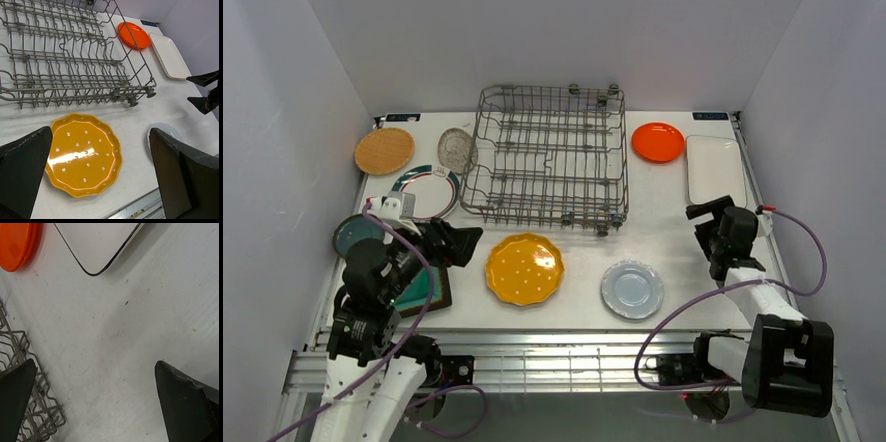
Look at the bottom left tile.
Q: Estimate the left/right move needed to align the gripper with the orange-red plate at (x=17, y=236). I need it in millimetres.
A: 135 to the left
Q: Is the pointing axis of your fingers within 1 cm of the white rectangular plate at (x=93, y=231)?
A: no
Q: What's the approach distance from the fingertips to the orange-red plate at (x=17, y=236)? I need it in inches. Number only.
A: 10.4
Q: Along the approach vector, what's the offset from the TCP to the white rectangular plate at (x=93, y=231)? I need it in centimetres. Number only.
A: 16.9
